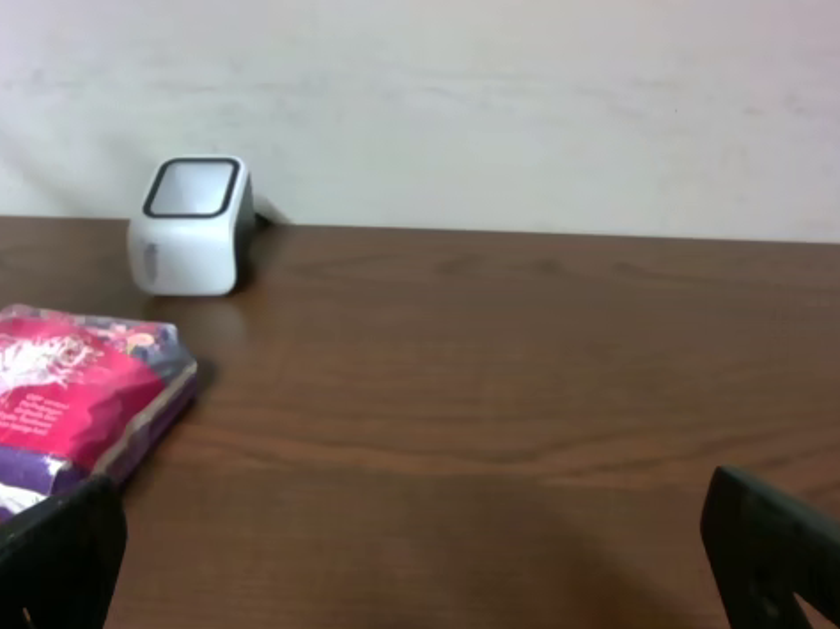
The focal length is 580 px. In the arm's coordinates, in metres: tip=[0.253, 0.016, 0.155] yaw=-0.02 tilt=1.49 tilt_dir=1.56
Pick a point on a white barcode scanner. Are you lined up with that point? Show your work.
White barcode scanner: at (194, 224)
Where the gripper would land, going straight down: below the image
Error right in the image ~ -0.173 m
Error up in the image ~ 0.368 m
Image right, in the arm's axes = (cos(yaw), sin(yaw)) = (cos(-0.02), sin(-0.02)) = (1.000, -0.020)
Image up, in the arm's axes = (-sin(yaw), cos(yaw)) = (0.020, 1.000)
Move = error right * image right + error up * image up = -0.173 * (1.000, -0.020) + 0.368 * (0.020, 1.000) = (-0.166, 0.371) m
Target = tip + move = (0.253, 0.016) + (-0.166, 0.371) = (0.087, 0.387) m
Length of the move = sqrt((-0.166)**2 + 0.371**2) = 0.406 m
Lined up (within 0.02 m)? 0.406 >= 0.02, so no
